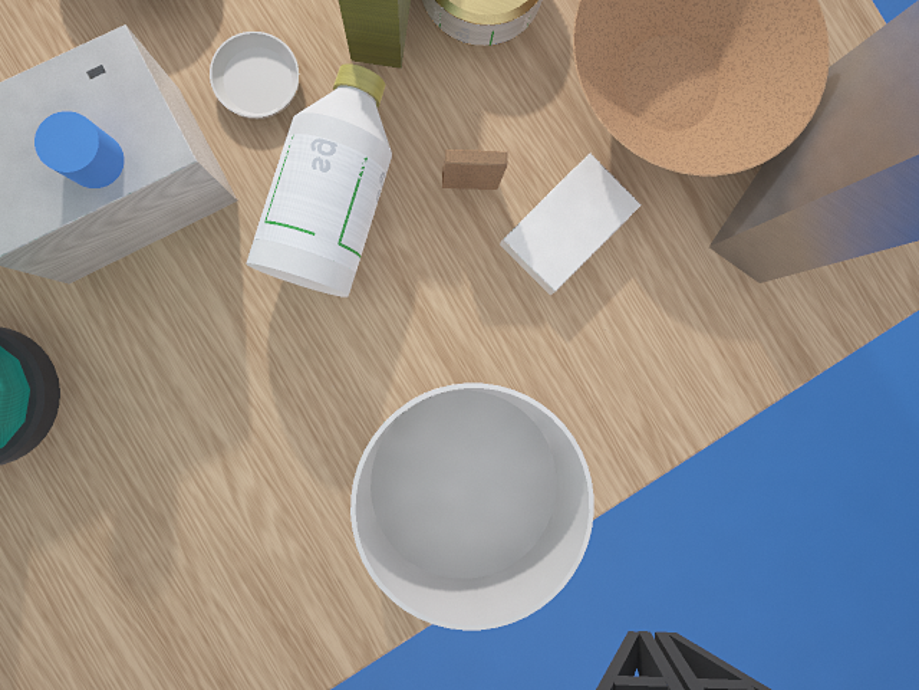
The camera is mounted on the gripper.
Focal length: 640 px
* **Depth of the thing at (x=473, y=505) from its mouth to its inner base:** 70 millimetres
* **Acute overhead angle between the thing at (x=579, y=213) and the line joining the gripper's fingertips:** 46°
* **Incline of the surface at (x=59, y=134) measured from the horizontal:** 0°
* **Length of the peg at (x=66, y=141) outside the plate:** 27 millimetres
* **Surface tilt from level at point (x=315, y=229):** 13°
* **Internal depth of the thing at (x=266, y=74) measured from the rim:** 9 millimetres
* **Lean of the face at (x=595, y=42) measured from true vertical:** 44°
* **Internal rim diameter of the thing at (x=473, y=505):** 129 millimetres
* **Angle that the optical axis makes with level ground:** 85°
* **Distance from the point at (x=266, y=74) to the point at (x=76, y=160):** 155 millimetres
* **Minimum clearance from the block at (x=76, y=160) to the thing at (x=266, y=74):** 20 millimetres
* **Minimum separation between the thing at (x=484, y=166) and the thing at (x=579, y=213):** 27 millimetres
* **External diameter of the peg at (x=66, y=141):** 31 millimetres
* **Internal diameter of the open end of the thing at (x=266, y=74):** 55 millimetres
